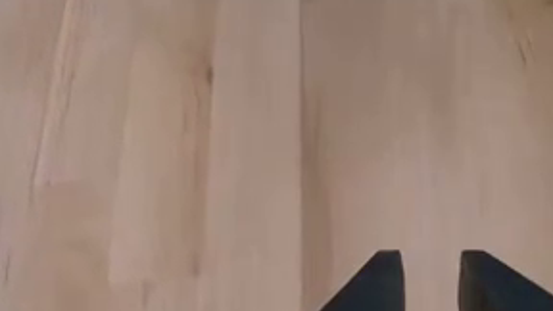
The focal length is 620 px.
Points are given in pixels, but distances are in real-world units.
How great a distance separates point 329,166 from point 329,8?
88mm

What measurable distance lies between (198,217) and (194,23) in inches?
4.32

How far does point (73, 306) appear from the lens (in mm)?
299

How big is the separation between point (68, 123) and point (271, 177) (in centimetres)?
11.8

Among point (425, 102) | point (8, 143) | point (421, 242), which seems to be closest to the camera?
point (421, 242)

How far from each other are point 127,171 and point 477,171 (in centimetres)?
16.8

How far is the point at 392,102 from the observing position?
289 mm

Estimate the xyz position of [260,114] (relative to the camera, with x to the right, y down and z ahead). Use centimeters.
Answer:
(-0.6, -2.0, 30.9)

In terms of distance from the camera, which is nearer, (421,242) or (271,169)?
(421,242)

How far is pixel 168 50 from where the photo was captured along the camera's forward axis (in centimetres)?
34.2

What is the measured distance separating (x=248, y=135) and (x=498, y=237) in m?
0.13

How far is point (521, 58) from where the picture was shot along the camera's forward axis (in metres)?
0.28

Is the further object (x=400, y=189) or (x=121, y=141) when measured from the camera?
(x=121, y=141)

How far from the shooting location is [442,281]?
24.9cm

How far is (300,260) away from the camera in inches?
10.75

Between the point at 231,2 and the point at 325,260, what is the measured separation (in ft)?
0.50

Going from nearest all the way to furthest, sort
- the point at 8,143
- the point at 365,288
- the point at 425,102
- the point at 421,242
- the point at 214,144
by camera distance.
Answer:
the point at 365,288 < the point at 421,242 < the point at 425,102 < the point at 214,144 < the point at 8,143

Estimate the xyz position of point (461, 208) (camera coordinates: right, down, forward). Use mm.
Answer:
(80, 23, 259)

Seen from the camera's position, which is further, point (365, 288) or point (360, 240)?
point (360, 240)

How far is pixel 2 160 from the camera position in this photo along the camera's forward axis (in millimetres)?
346

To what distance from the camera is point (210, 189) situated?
0.987ft

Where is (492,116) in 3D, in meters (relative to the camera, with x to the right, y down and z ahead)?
(0.098, -0.018, 0.271)

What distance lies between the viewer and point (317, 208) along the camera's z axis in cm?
28.0
